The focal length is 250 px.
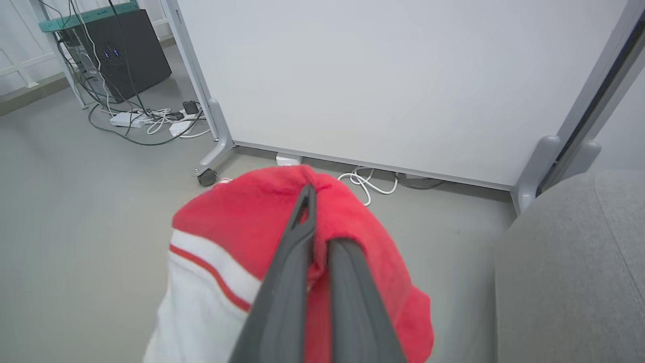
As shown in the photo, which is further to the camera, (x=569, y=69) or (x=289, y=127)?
(x=289, y=127)

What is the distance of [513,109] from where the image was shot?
51.9 centimetres

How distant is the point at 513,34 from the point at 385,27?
0.787 ft

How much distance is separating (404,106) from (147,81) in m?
1.940

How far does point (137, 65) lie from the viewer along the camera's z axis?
164.9 cm

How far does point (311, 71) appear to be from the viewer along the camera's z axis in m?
0.635

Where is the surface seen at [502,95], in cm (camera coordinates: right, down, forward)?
(39.0, -18.0, 51.0)

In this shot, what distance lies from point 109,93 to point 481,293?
6.765 feet

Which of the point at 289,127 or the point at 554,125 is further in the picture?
the point at 289,127

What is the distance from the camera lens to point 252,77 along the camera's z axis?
71.0 centimetres

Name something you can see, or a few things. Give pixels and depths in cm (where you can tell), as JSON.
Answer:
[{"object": "white cord", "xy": [364, 181]}, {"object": "power strip", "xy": [131, 118], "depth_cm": 130.0}, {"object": "black box", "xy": [125, 50], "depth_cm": 148.4}, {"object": "light-grey seat", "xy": [579, 261], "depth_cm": 24.6}]

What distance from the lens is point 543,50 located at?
435 millimetres

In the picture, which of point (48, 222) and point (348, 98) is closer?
point (348, 98)

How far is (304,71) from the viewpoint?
2.099 ft

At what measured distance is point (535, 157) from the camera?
0.564 metres

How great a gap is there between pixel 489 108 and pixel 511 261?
13.35 inches

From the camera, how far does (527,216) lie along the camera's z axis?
1.243 feet

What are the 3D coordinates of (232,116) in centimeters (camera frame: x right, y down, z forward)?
(-30.3, -21.8, 84.0)
